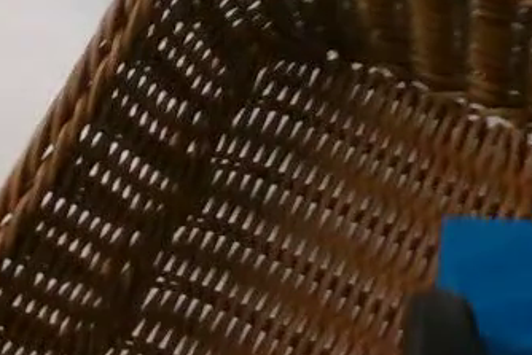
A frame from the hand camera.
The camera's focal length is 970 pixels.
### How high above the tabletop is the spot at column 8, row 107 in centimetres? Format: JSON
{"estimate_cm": 0.0}

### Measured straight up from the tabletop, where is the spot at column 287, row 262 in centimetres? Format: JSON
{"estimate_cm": 4.0}

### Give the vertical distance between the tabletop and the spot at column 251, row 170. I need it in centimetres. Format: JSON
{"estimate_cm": 4.0}

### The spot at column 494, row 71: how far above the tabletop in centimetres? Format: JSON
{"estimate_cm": 6.8}

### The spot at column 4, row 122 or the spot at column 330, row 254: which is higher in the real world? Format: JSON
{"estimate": "spot at column 330, row 254"}

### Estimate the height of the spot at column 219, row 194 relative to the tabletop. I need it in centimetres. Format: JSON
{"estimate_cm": 4.1}

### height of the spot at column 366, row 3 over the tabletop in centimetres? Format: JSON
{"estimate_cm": 9.3}

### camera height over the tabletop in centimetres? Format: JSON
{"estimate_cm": 42.8}

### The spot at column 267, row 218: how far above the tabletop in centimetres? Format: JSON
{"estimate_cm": 4.0}

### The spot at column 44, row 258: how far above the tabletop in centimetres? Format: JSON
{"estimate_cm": 10.8}

